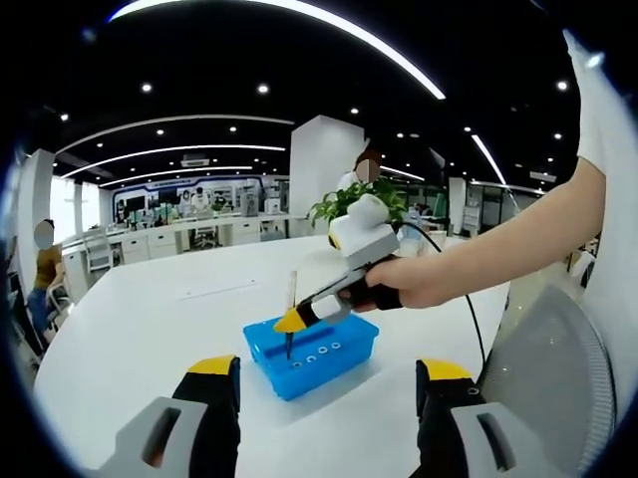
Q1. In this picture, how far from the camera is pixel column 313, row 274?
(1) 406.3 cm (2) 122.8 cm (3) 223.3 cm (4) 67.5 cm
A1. (4)

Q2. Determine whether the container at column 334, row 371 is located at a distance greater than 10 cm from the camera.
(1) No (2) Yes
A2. (2)

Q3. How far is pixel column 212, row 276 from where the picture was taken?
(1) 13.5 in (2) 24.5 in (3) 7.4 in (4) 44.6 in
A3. (2)

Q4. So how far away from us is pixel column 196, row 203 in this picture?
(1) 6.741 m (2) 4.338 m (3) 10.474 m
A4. (2)

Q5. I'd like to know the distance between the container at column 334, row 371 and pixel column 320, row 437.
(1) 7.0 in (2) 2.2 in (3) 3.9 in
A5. (3)

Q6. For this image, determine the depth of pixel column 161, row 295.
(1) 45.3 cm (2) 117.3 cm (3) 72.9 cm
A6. (1)

